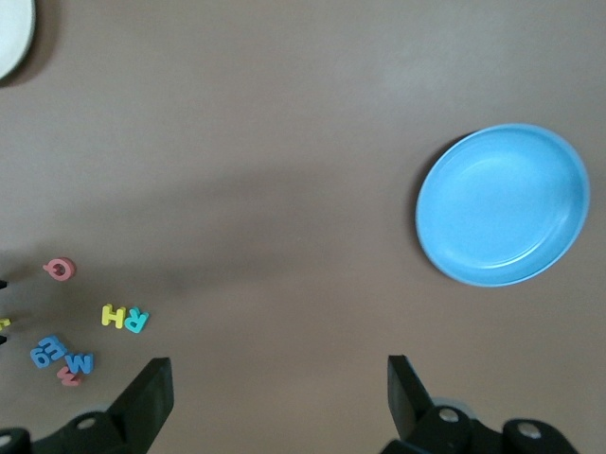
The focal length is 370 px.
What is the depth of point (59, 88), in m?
0.44
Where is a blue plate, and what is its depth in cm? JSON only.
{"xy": [504, 202], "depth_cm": 44.7}
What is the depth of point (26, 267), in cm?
51.1
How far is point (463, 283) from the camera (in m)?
0.48
